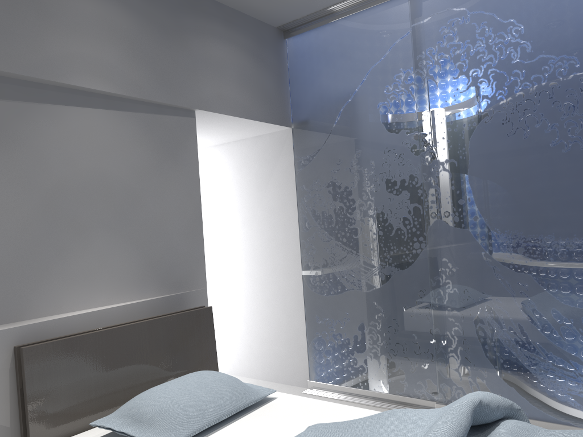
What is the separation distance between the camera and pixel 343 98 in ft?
11.7

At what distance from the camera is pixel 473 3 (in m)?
2.95

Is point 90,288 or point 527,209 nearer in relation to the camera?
point 90,288

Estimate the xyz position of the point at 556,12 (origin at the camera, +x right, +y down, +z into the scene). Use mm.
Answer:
(1409, -1097, 2683)

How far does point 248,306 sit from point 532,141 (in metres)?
2.51

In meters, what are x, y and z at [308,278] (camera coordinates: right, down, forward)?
(0.13, 0.45, 3.79)

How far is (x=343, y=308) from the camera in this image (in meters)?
3.61

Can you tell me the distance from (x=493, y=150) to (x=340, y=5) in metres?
1.49

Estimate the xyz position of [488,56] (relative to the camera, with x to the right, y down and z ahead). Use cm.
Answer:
(113, -94, 291)

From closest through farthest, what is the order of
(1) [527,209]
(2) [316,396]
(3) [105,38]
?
(3) [105,38] < (1) [527,209] < (2) [316,396]

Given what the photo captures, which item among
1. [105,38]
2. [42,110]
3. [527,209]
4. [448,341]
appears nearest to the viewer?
[42,110]

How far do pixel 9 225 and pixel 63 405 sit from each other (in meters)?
0.82

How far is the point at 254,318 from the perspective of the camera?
13.7 ft

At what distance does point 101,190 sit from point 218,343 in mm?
2270

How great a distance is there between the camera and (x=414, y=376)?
3.28m

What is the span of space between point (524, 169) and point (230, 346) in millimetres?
2772

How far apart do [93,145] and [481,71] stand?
7.23ft

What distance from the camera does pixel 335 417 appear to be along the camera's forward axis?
2.12 meters

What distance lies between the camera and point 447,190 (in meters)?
3.08

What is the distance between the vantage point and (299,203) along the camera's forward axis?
3828mm

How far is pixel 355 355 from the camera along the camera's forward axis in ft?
11.7

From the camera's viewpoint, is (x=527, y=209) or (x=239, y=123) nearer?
(x=527, y=209)

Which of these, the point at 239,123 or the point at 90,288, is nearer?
the point at 90,288
